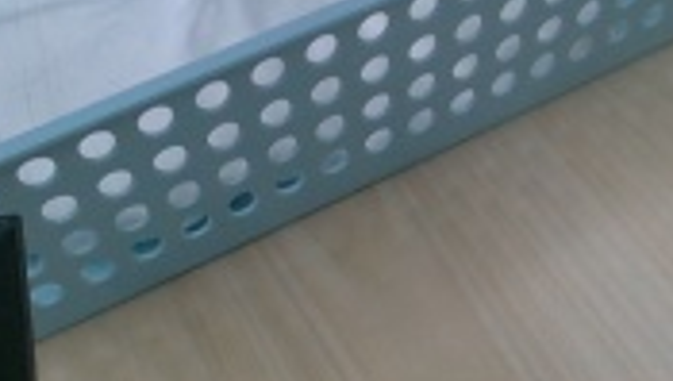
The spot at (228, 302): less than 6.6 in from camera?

no

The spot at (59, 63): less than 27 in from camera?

yes

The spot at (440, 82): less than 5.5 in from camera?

no

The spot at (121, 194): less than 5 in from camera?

no

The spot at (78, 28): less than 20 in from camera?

yes

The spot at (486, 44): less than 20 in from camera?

yes

